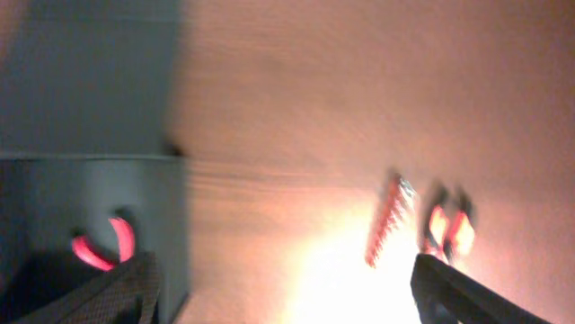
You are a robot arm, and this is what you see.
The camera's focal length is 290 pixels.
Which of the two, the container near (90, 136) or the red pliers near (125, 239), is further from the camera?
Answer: the red pliers
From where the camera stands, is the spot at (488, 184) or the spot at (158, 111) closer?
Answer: the spot at (158, 111)
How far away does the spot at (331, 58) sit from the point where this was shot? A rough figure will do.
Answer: 363 millimetres
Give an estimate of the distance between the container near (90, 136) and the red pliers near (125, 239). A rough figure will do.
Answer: 146 millimetres
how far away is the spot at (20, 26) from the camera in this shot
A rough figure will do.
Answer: 342 millimetres
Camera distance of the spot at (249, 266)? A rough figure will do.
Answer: 378 millimetres
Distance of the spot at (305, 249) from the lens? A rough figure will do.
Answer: 379 millimetres
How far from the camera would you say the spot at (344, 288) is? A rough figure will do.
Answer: 384 millimetres
